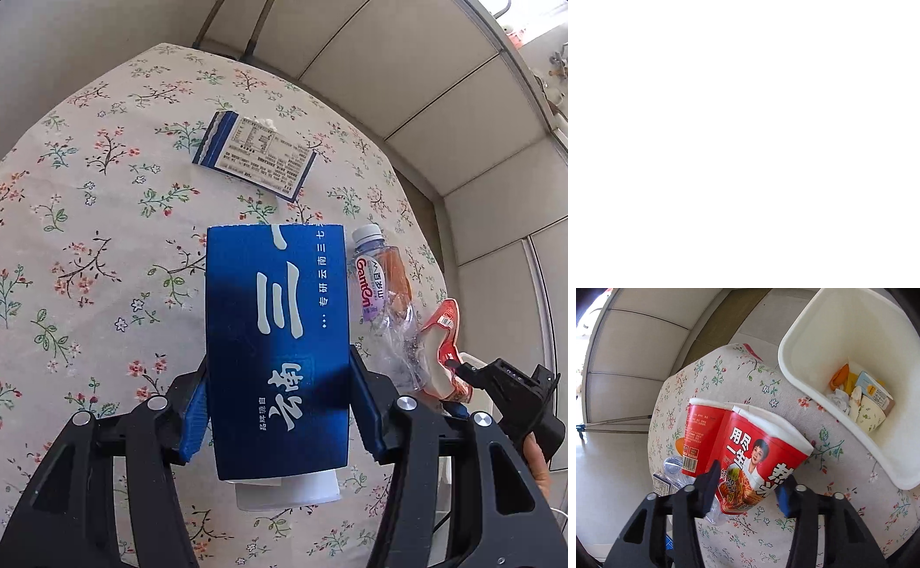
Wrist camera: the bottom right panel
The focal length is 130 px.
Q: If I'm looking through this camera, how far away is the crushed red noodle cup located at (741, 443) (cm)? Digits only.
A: 11.3
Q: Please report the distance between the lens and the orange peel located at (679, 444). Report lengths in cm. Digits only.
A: 21.9
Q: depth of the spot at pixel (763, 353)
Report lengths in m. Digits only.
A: 0.430
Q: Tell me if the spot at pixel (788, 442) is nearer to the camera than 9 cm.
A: yes
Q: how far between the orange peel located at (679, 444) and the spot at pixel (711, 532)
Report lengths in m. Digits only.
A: 0.191
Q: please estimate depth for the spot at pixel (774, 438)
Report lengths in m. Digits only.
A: 0.080
